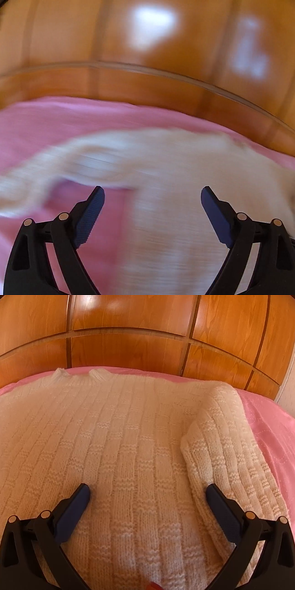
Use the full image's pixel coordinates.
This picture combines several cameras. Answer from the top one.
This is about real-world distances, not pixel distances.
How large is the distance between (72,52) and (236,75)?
0.562 meters

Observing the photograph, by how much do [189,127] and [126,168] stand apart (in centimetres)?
25.9

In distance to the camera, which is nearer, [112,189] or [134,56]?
[112,189]

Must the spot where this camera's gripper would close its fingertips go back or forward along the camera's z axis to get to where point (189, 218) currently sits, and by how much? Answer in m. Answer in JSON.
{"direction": "forward", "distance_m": 0.047}

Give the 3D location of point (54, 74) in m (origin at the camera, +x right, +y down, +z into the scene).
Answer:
(-0.360, -0.281, 0.404)

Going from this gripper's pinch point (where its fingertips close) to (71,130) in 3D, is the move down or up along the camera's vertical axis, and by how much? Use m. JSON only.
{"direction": "up", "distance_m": 0.079}

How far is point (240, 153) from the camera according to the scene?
1.057 ft

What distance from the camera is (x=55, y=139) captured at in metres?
0.266

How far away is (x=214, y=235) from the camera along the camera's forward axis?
155 mm

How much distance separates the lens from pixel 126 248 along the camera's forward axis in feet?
0.498

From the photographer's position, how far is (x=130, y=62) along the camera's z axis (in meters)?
0.383

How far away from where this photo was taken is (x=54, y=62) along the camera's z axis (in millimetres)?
371

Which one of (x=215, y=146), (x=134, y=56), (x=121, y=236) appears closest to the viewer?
(x=121, y=236)

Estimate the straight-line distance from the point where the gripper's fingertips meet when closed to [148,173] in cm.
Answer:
10.4

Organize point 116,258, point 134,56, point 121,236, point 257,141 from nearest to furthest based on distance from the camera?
point 116,258 < point 121,236 < point 134,56 < point 257,141

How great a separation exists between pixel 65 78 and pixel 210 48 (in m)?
0.510

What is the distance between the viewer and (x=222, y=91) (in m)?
0.400

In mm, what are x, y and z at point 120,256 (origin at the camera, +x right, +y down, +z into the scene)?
(-36, 141, 141)

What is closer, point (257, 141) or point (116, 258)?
point (116, 258)

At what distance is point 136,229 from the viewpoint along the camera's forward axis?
0.159 metres

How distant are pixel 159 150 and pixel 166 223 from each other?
0.483ft

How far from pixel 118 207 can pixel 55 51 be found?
0.557 metres

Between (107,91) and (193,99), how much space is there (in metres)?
0.294

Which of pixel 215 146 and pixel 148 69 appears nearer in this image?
pixel 215 146

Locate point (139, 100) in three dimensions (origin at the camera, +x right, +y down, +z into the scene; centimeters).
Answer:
(-2.7, -15.9, 45.9)

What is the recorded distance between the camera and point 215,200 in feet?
0.276

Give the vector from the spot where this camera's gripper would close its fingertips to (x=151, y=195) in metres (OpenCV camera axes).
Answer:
(0.002, 0.034, 0.072)
